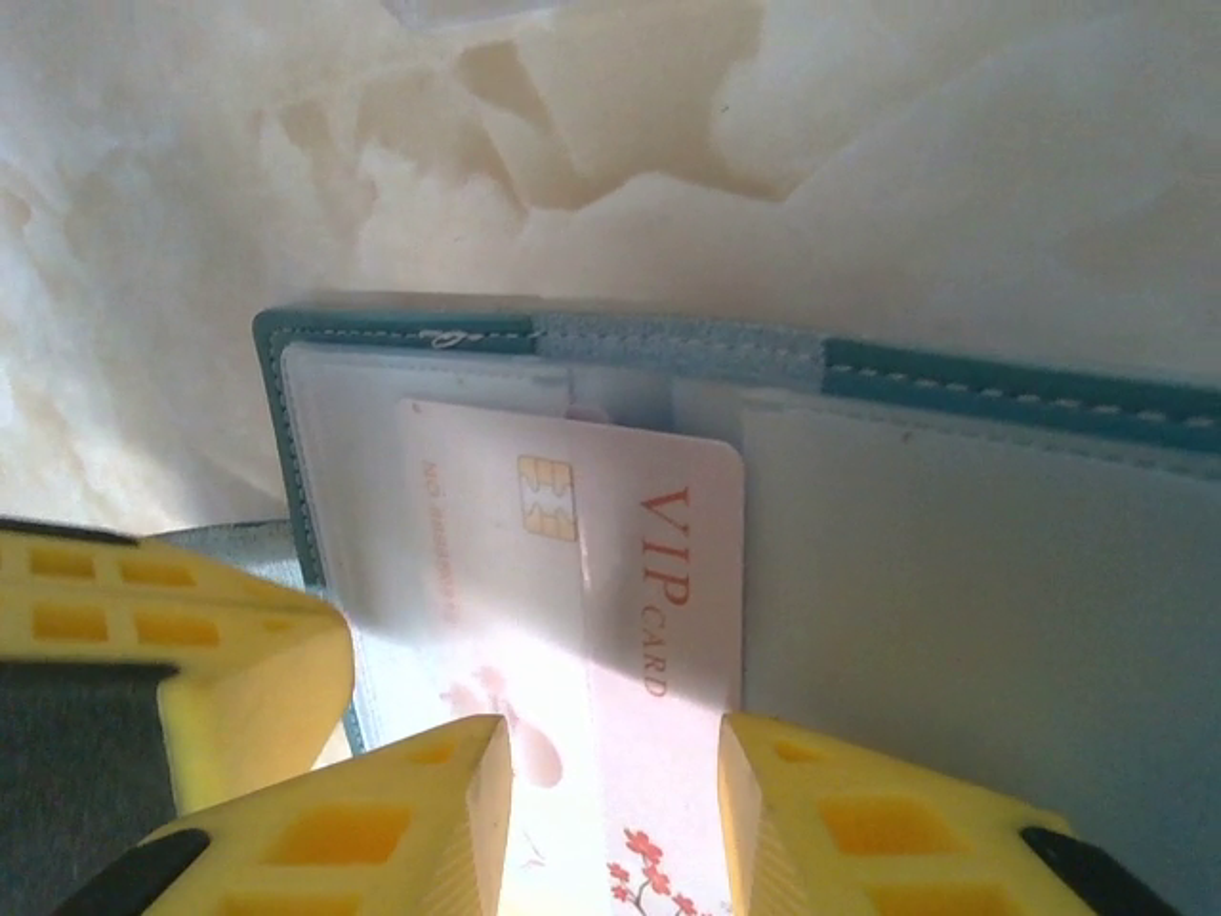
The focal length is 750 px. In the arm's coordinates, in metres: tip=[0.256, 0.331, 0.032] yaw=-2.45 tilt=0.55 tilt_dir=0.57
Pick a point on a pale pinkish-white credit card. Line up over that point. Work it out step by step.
Pale pinkish-white credit card: pixel (579, 544)
Going straight down, the gripper lands at: (664, 690)
Gap right in the picture ≈ -0.014 m
Gap up in the picture ≈ 0.019 m
Picture right, in the arm's axes = (cos(yaw), sin(yaw)) = (cos(-2.45), sin(-2.45)) = (-0.770, -0.638)
Picture up, in the arm's axes = (-sin(yaw), cos(yaw)) = (0.638, -0.770)
Move = gap right · picture right + gap up · picture up = -0.014 · (-0.770, -0.638) + 0.019 · (0.638, -0.770) = (0.023, -0.006) m
Goal = tip + move = (0.256, 0.331) + (0.023, -0.006) = (0.279, 0.325) m
Length of the move = √(0.023² + (-0.006)²) = 0.024 m
Lined up already (within 0.02 m)? 0.024 ≥ 0.02, so no
